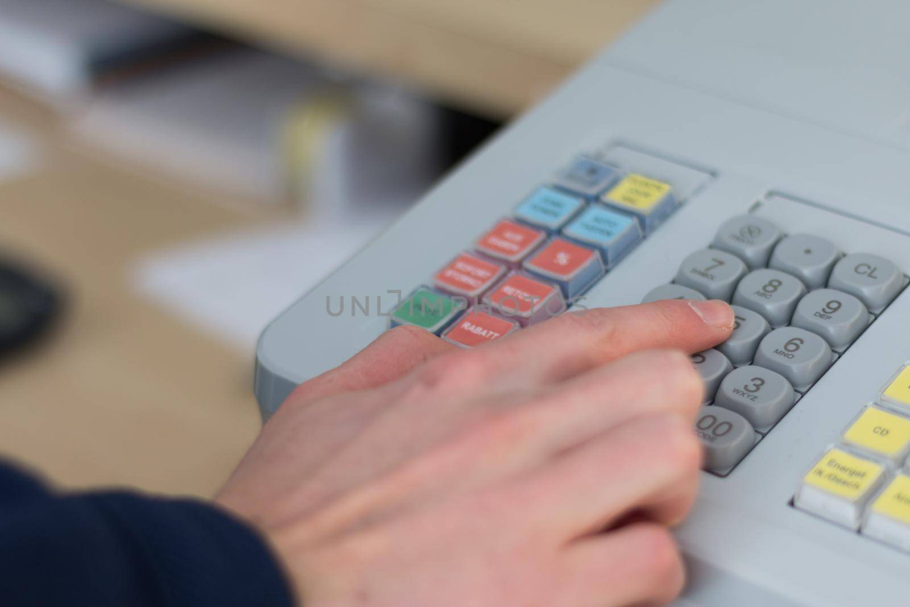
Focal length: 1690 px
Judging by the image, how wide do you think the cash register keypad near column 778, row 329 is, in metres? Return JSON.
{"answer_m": 0.057}
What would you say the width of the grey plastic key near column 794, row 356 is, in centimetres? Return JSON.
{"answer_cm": 1.6}
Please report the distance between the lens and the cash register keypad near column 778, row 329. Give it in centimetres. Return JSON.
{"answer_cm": 37.6}
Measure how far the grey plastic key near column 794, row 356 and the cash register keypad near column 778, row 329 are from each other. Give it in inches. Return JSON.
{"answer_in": 0.4}
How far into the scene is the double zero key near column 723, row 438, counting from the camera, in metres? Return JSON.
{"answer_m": 0.355}
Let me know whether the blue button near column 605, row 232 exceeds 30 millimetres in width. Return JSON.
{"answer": false}
